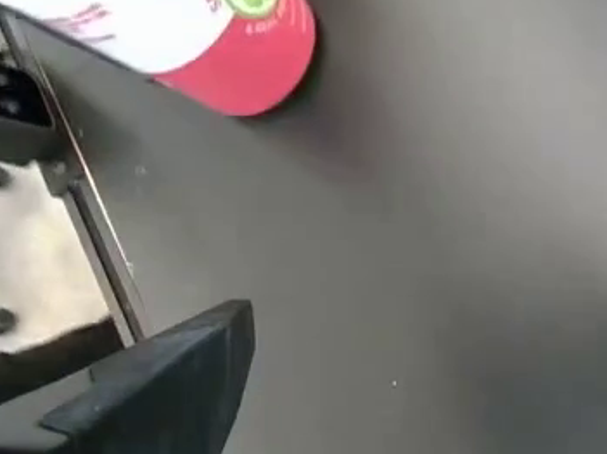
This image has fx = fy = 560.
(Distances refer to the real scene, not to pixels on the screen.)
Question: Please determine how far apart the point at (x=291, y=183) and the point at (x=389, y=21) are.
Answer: 8 centimetres

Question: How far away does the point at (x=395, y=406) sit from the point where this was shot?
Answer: 21 centimetres

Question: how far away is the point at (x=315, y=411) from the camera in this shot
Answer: 23 centimetres

